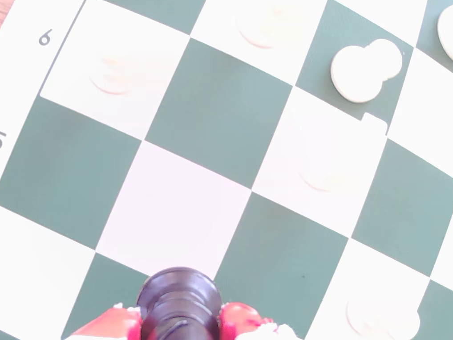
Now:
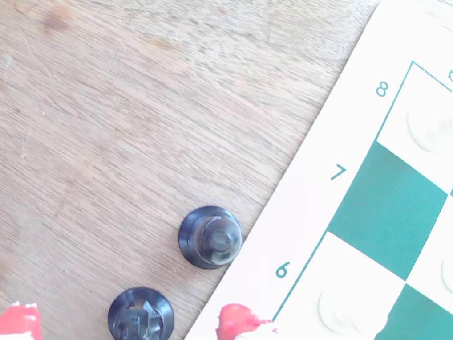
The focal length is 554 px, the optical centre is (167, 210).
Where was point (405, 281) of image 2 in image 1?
[195, 34]
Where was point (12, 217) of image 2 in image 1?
out of view
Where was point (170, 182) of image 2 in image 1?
out of view
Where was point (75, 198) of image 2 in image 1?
out of view
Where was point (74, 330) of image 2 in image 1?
out of view
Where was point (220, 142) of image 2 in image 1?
out of view
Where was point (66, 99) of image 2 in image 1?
out of view
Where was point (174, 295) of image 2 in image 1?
out of view
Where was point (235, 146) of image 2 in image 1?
out of view
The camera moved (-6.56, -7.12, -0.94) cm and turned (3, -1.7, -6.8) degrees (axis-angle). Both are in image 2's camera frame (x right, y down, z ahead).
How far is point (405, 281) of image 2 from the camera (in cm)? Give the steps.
Match in image 1: (195, 34)
Lens distortion: too large to triangulate
Depth by eye ~ 18.0 cm
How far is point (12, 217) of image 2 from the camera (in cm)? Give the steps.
Match in image 1: out of view, so can't triangulate
Depth by eye ~ 18.2 cm
